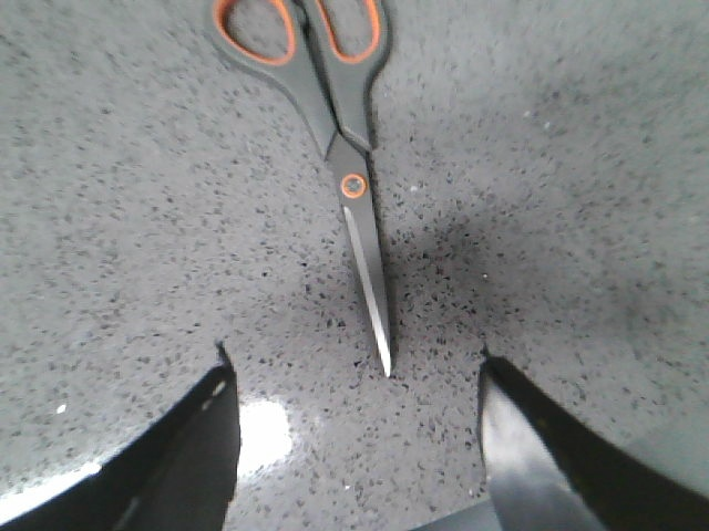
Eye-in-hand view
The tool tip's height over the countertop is 0.12 metres.
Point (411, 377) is 0.00 metres above the countertop.
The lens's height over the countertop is 0.24 metres.
